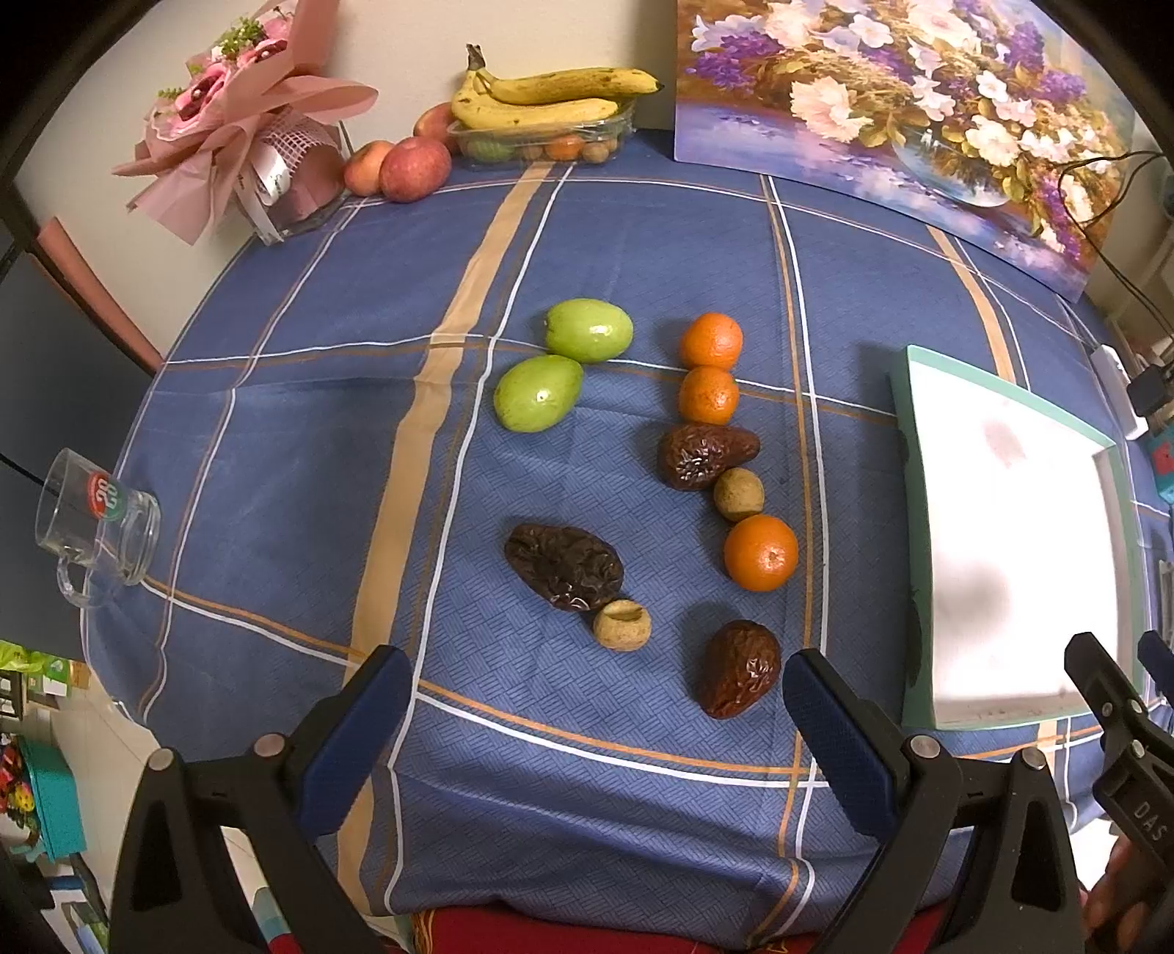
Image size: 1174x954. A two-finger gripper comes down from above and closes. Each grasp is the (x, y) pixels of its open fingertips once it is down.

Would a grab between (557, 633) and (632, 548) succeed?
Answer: Yes

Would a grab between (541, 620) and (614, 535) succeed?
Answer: Yes

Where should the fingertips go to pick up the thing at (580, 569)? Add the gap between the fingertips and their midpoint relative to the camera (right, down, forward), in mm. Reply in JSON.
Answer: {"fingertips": [[543, 628], [621, 533]], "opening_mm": 58, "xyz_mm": [-5, 30, 206]}

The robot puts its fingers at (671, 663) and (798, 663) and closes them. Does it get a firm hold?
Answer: Yes

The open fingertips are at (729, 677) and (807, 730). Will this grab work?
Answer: No

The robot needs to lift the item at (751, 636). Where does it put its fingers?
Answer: [[679, 664], [791, 679]]

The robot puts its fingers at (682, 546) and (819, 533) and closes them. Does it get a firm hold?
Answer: Yes

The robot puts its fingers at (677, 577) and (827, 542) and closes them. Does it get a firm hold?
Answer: Yes

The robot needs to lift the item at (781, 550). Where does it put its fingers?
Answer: [[696, 590], [811, 529]]

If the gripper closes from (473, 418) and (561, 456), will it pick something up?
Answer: No

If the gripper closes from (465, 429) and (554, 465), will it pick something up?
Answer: No

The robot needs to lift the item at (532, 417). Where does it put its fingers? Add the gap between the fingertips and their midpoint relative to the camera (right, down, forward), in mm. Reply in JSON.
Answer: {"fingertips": [[486, 407], [597, 408]], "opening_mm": 61, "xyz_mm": [-29, -59, 238]}

